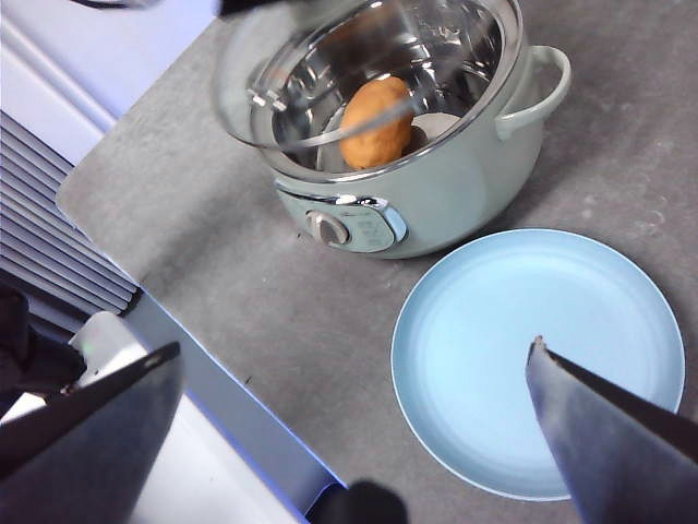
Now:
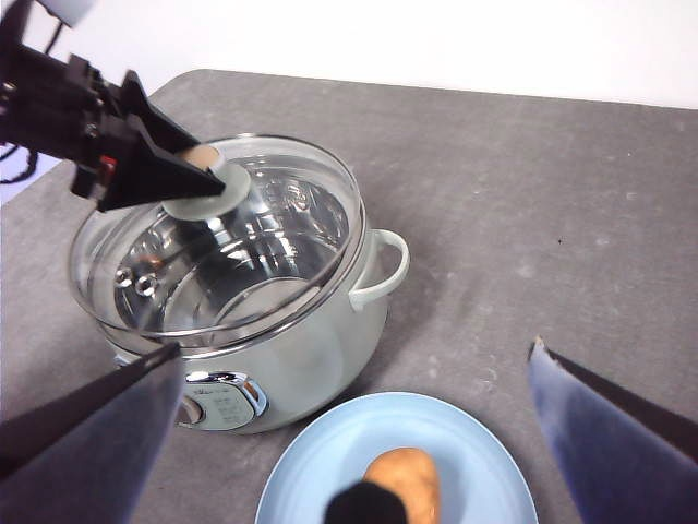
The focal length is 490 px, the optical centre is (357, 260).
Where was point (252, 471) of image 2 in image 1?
[394, 292]
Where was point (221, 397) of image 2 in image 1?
[364, 221]
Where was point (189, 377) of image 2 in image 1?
[337, 200]
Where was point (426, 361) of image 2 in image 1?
[582, 202]
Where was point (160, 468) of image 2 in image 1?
[318, 282]
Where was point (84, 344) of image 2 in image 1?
[254, 177]
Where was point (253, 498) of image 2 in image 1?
[395, 313]
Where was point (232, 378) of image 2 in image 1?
[374, 202]
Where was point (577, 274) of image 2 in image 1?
out of view
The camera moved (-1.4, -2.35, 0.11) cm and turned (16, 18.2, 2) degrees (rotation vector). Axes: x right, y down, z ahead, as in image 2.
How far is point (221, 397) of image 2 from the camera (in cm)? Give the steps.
Match in image 1: (364, 221)
Lens distortion: small
With the camera's turn undone = (364, 221) rotated by (-16, -18.2, -2) degrees = (202, 365)
Parallax in y = 365 - 397 = -32 px
Pixels from centre = 365 - 260 = 105 px
Depth = (focal length × move down - pixels from centre × move ahead) / parallax = (490 × (-2.35) - 105 × 0.11) / (-32) = (-1151.5 - 11.55) / (-32) = -1163.05 / (-32) = 36.3 cm
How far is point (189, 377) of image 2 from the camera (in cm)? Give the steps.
Match in image 1: (337, 200)
Lens distortion: small
With the camera's turn undone = (337, 200) rotated by (-16, -18.2, -2) degrees = (172, 343)
Parallax in y = 343 - 377 = -34 px
Pixels from centre = 343 - 260 = 83 px
Depth = (focal length × move down - pixels from centre × move ahead) / parallax = (490 × (-2.35) - 83 × 0.11) / (-34) = (-1151.5 - 9.13) / (-34) = -1160.63 / (-34) = 34.1 cm
